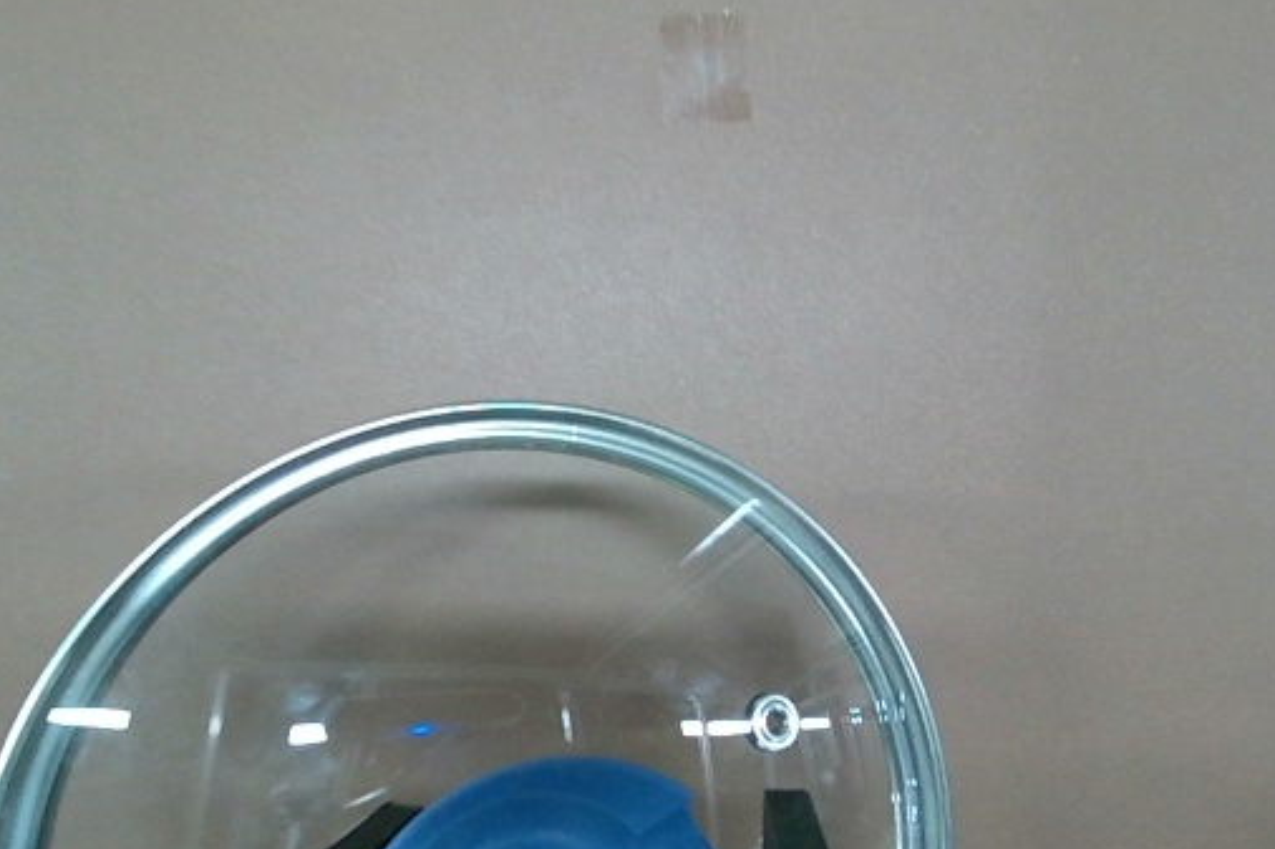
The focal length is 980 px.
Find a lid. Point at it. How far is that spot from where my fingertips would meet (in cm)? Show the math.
Where the fingertips would meet: pixel (589, 836), depth: about 16.4 cm
Lid: pixel (449, 595), depth: about 25.1 cm
Forward = object depth - fingertip depth = 25.1 - 16.4 = 8.7 cm
Right of the fingertips: about -4.1 cm
Down from the fingertips: about -2.9 cm
Straight-line distance = sqrt(forward^2 + right^2 + down^2) = sqrt(8.7^2 + (-4.1)^2 + (-2.9)^2) = 10.0 cm
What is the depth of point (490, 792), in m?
0.13
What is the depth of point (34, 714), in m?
0.17
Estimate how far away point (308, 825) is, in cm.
25.0
